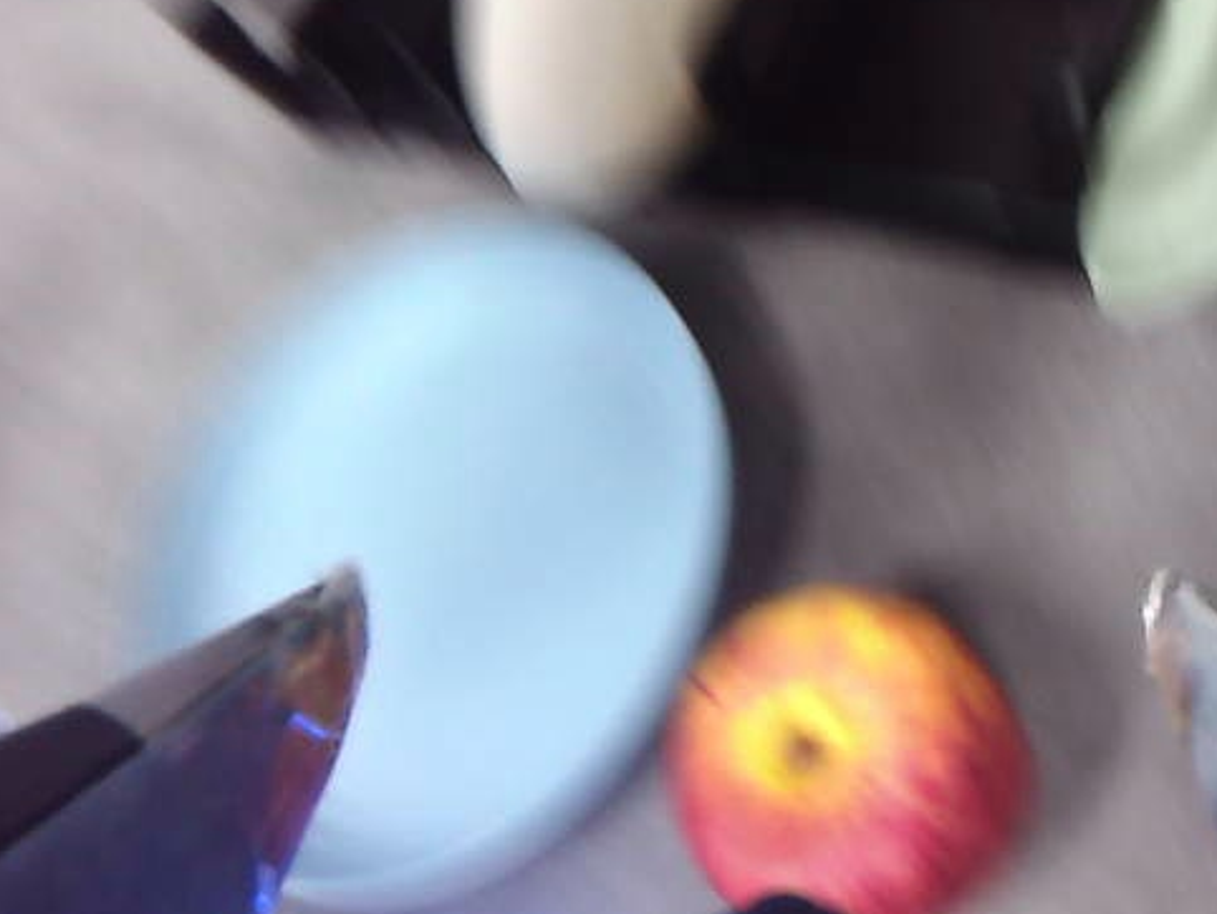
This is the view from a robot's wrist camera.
Q1. For the blue plate located at (x=480, y=422) to reach the apple, which vertical direction in the image does it need to move?
A1. Down.

Q2. Hey, quick question: would the apple be narrow enough for the gripper if the fingers open to 95 millimeters?
A2. Yes.

Q3. Moving the apple toward the blue plate located at (x=480, y=422): is that a move to the left or to the right in this view?
A3. Left.

Q4. Does the blue plate located at (x=480, y=422) have to move farther from or closer to the camera to get to the apple?
A4. Closer.

